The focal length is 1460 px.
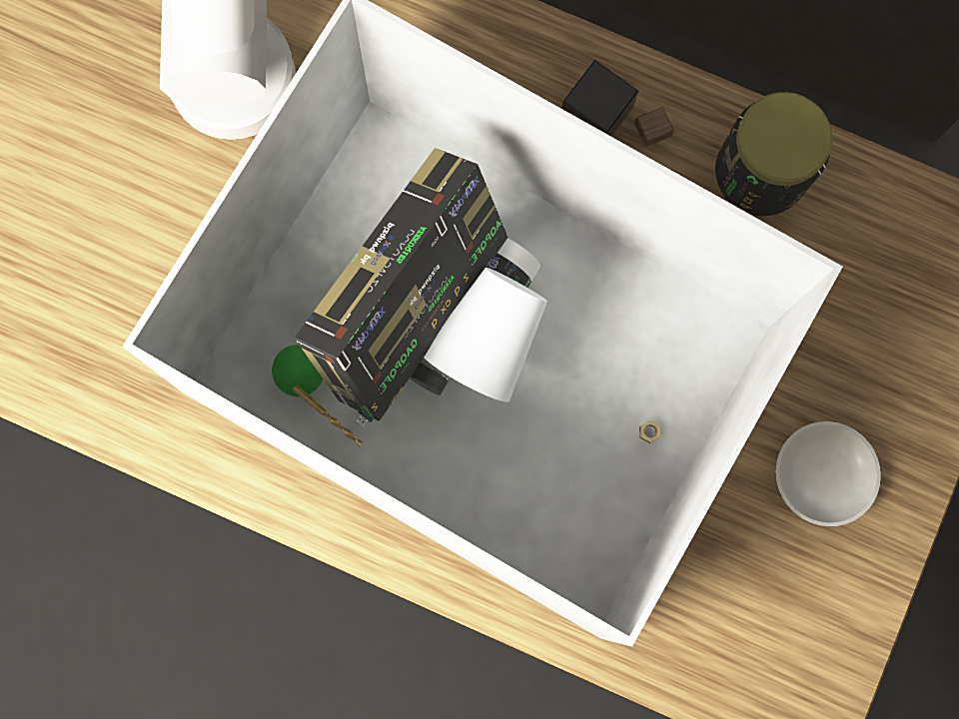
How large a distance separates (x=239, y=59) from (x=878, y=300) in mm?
564

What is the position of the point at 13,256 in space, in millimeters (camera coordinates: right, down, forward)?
(-393, -87, 1235)

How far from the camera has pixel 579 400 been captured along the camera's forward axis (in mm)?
1218

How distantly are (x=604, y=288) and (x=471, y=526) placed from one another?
0.23 m

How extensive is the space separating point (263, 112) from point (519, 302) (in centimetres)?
29.6

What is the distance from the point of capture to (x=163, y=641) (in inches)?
75.52

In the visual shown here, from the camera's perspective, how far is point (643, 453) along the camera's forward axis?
121.2 centimetres

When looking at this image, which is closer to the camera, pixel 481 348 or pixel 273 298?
pixel 481 348

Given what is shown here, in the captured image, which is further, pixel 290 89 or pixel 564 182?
pixel 564 182

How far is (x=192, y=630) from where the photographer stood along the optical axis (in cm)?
192.1

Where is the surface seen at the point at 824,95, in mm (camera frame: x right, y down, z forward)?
(484, -370, 2051)

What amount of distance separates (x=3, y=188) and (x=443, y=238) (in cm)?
41.9

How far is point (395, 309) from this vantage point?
1.06 meters

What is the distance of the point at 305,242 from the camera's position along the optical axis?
123.7cm

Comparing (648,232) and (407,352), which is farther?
(648,232)

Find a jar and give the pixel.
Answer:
(773,154)

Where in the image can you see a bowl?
(828, 473)

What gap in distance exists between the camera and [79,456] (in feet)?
6.42

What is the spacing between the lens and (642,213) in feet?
3.72
